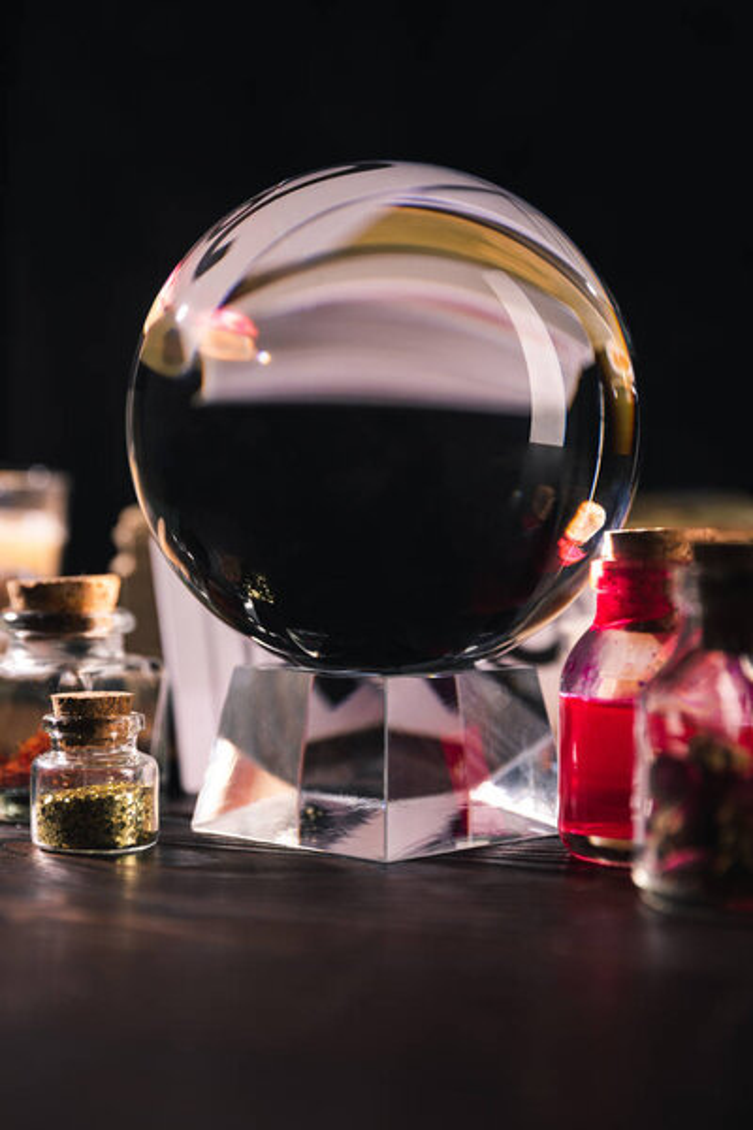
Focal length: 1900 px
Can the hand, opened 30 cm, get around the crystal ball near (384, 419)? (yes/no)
Yes
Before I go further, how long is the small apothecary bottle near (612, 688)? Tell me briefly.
I make the small apothecary bottle near (612, 688) about 8.4 cm.
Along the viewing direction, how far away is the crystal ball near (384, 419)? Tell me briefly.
45.2 cm, roughly.
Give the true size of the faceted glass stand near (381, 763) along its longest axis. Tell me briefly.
Roughly 8.8 cm at its longest.
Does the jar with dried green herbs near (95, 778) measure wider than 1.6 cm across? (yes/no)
Yes
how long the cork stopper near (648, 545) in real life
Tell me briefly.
Probably 2.2 cm.
